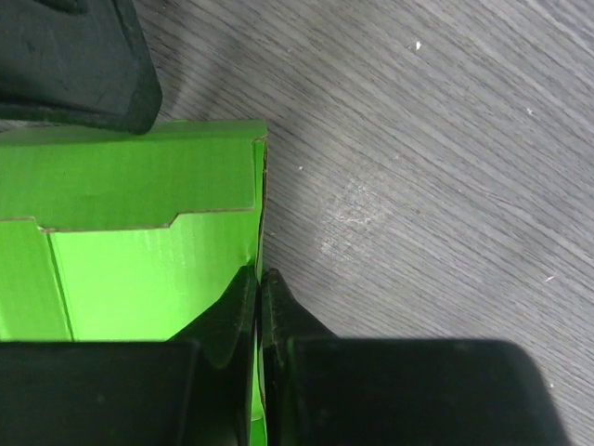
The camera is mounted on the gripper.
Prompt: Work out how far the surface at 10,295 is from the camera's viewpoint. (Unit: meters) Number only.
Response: 0.13

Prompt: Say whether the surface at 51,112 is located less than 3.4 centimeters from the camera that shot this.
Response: no

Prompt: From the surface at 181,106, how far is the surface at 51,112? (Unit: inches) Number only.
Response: 2

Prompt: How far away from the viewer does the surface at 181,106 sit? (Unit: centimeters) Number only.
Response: 13

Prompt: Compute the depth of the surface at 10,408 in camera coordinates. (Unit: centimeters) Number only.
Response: 3

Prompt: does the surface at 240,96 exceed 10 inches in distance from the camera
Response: no

